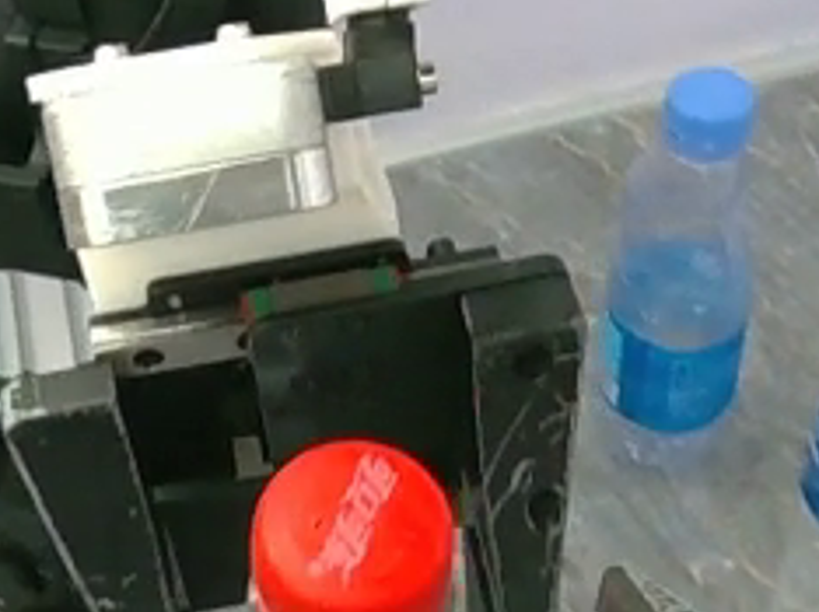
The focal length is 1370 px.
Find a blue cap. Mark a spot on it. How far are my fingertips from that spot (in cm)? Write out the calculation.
Where the fingertips would meet: at (295, 610), depth ≈ 14.9 cm
Blue cap: at (712, 103), depth ≈ 50.3 cm
Forward = object depth - fingertip depth = 50.3 - 14.9 = 35.4 cm
Right of the fingertips ≈ 14.9 cm
Down from the fingertips ≈ -13.7 cm
Total distance = √(forward² + right² + down²) = √(35.4² + 14.9² + (-13.7)²) = 40.8 cm
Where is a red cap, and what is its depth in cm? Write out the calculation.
Location: (355, 536)
Opposite edges: (253, 556), (453, 556)
Span in pixels = 453 - 253 = 200 px
Real span ≈ 2.9 cm
Depth = focal length · real span / span in pixels = 1370 · 2.9 / 200 = 19.9 cm
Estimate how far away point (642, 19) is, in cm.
86.0
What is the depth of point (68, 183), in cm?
20.5
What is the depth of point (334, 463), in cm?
20.2
